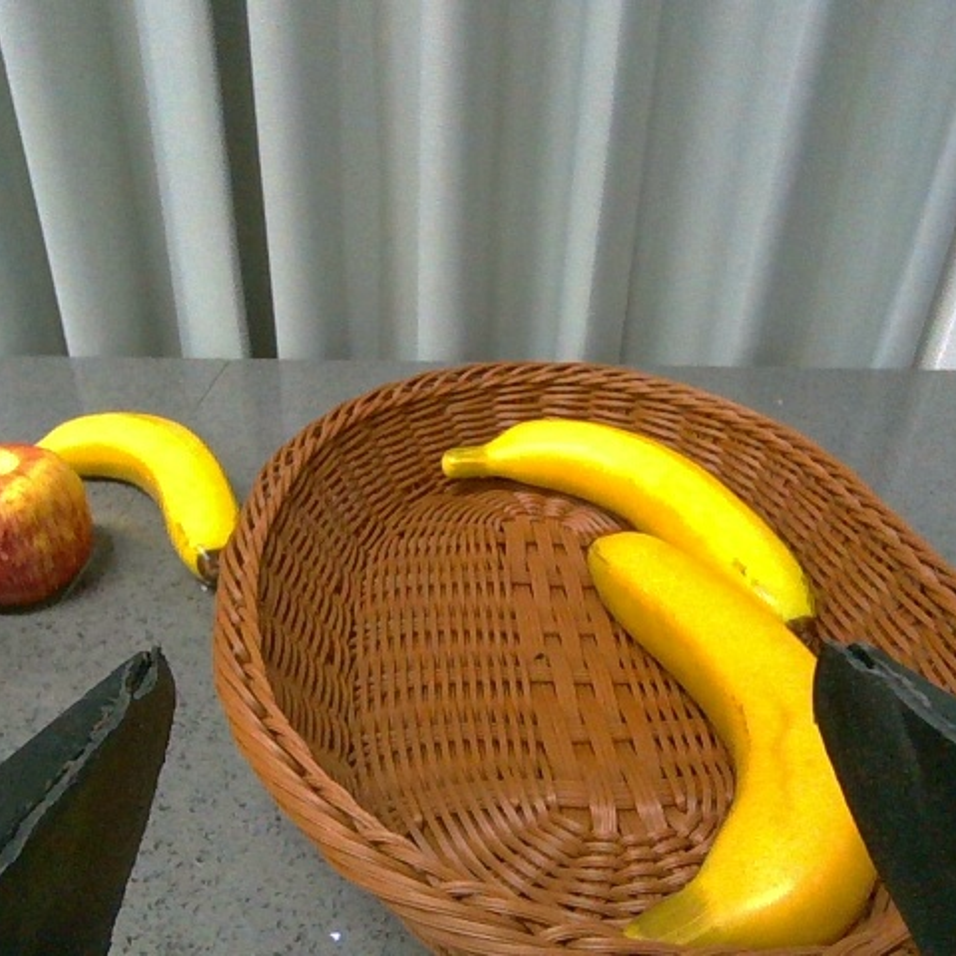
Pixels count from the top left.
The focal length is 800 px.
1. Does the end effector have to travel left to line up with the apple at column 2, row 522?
yep
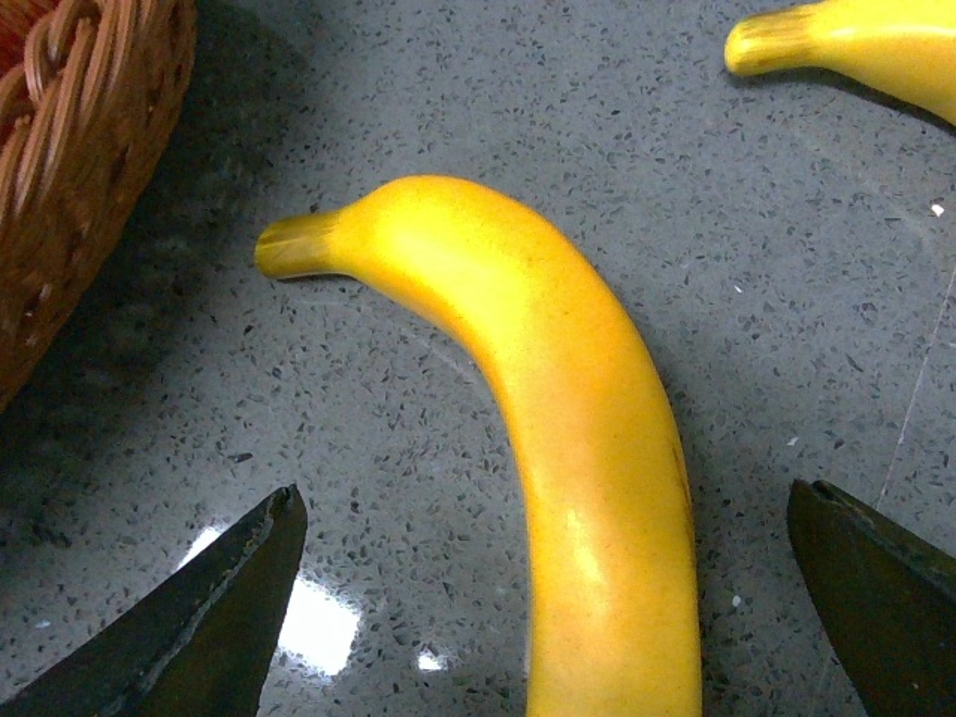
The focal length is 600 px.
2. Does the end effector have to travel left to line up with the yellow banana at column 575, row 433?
nope
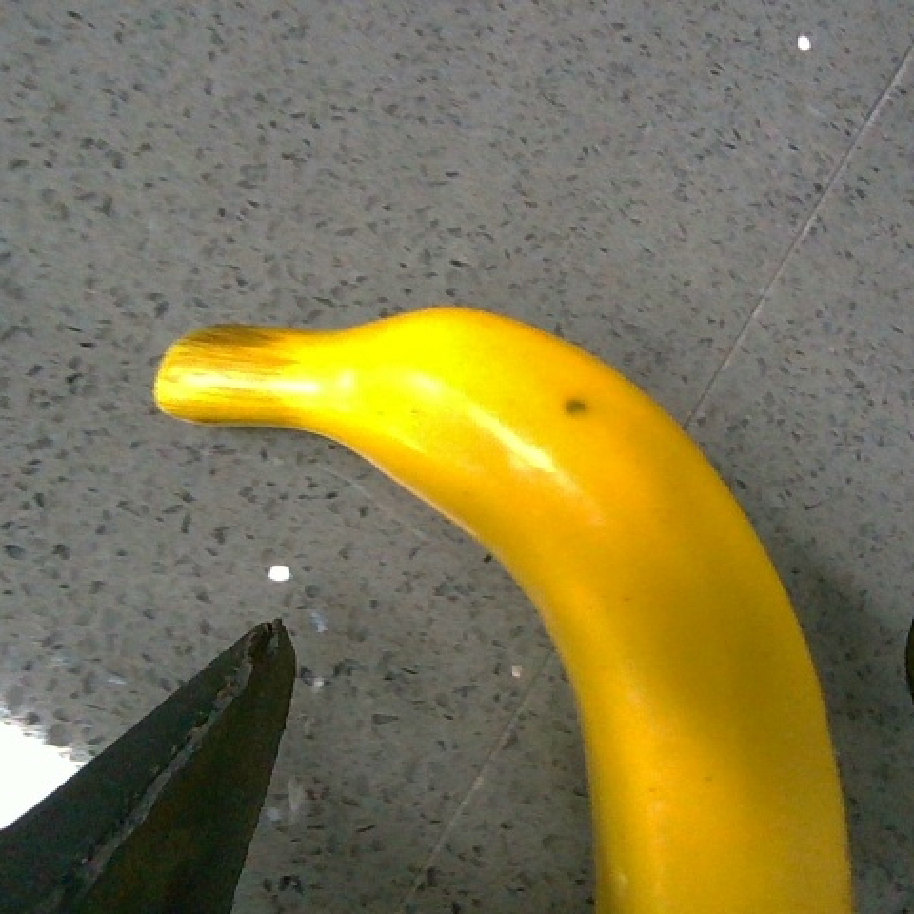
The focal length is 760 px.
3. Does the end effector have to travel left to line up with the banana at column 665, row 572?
nope
